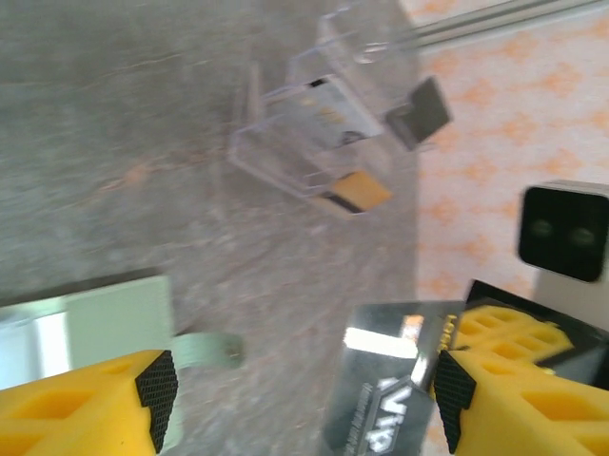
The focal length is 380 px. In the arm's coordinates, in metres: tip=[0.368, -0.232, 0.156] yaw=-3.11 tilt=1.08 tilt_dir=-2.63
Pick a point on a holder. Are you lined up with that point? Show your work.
Holder: at (95, 323)
Going straight down, the gripper lands at: (42, 304)
Gap right in the image ~ 0.023 m
Gap up in the image ~ -0.015 m
Image right, in the arm's axes = (cos(yaw), sin(yaw)) = (cos(-3.11), sin(-3.11)) = (-1.000, -0.032)
Image up, in the arm's axes = (-sin(yaw), cos(yaw)) = (0.032, -1.000)
Move = gap right * image right + gap up * image up = 0.023 * (-1.000, -0.032) + (-0.015) * (0.032, -1.000) = (-0.023, 0.014) m
Target = tip + move = (0.368, -0.232) + (-0.023, 0.014) = (0.345, -0.218) m
Length of the move = sqrt((-0.023)**2 + 0.014**2) = 0.027 m
Lined up (within 0.02 m)? 0.027 >= 0.02, so no
